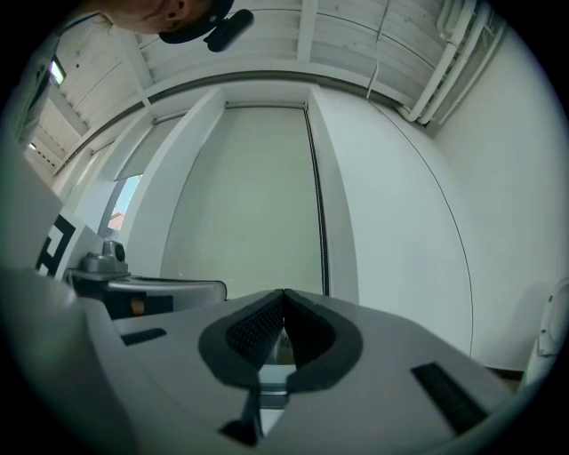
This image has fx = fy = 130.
- How far is the smooth roller blind at x=250, y=196 from where the picture was taken?
a. 88.9 cm b. 61.1 cm
- b
- Please tell me whether point x=199, y=313 or point x=346, y=121 is farther from the camera.
a. point x=346, y=121 b. point x=199, y=313
- a
- Give me the range from the camera to point x=187, y=138.
a. 55.6 cm b. 30.5 cm
- a
- How much distance separates the camera from point x=372, y=231?
a. 357.3 cm b. 79.8 cm c. 37.7 cm d. 168.9 cm
- c
- What distance is point x=383, y=180 from the camera at?
a. 46.7 cm b. 32.6 cm c. 22.7 cm
- a
- Straight-line distance, point x=276, y=258 to the smooth roller blind at x=250, y=196?
a. 44.0 cm b. 21.5 cm c. 30.8 cm d. 62.9 cm
- c
